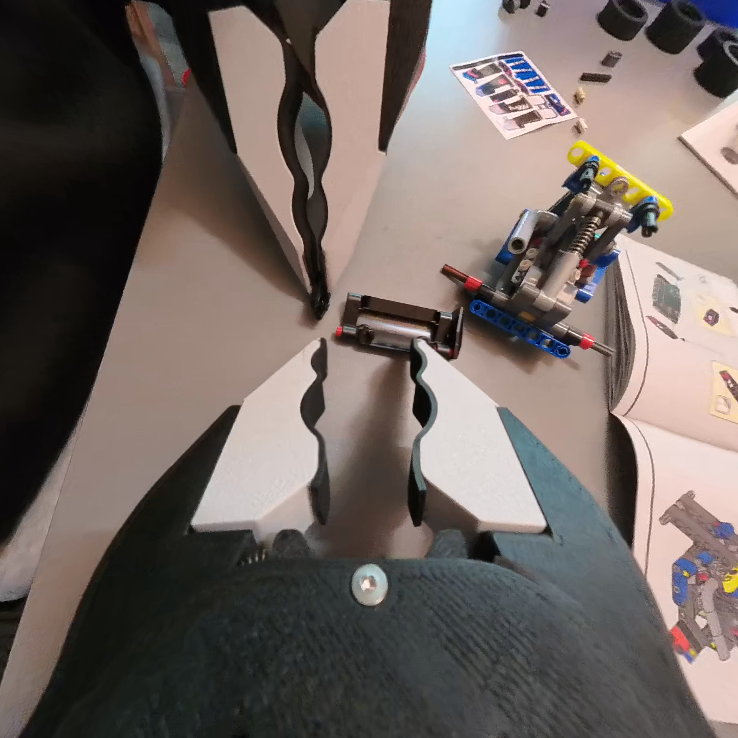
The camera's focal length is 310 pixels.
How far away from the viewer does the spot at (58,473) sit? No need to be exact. 17 centimetres
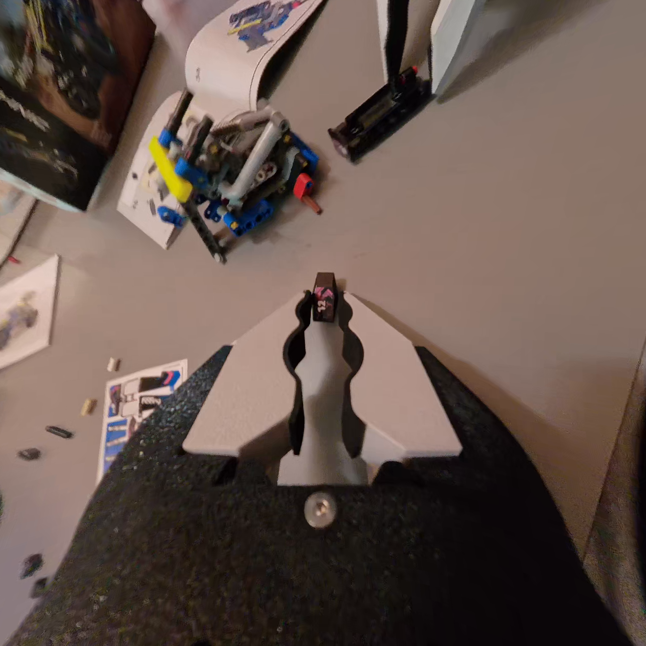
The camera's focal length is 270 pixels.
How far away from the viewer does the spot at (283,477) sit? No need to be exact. 14 centimetres
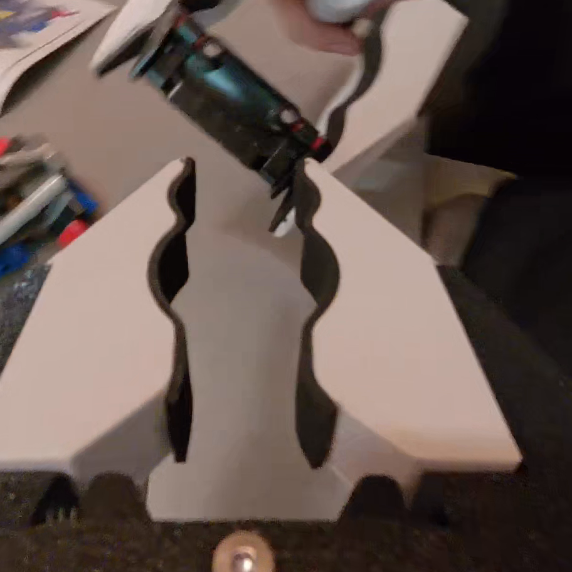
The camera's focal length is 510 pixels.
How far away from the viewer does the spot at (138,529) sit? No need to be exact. 6 centimetres
